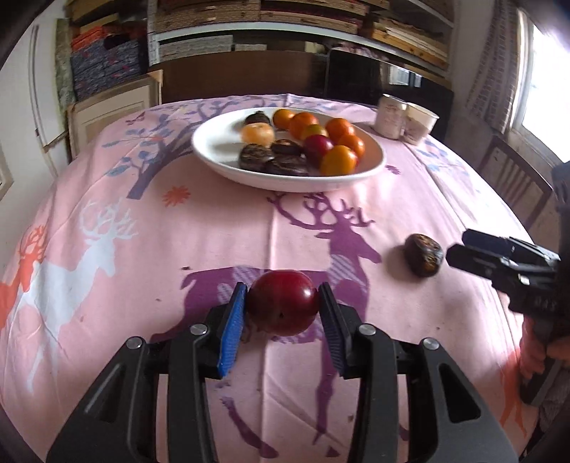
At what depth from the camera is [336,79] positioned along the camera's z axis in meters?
0.90

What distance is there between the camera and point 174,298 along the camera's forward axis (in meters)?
0.14

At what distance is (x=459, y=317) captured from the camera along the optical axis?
0.14m

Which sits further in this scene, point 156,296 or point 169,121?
point 169,121

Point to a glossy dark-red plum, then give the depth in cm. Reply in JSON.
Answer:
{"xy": [283, 306], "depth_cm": 9.7}

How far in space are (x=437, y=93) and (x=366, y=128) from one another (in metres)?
1.23

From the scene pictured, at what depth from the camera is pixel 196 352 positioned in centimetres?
6.6

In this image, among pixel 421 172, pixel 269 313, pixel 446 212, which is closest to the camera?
pixel 269 313

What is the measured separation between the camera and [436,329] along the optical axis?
5.24 inches

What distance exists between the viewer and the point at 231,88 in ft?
3.03

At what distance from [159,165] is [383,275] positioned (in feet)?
0.98

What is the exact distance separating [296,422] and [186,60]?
130.3 centimetres

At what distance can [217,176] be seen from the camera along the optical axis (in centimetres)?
24.2

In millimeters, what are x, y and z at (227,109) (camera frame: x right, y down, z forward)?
(-122, -282, 425)

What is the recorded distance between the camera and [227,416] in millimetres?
92

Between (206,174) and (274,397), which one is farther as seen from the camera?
(206,174)

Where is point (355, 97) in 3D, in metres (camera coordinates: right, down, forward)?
(0.399, -0.739, 0.969)

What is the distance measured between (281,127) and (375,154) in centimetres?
15.8
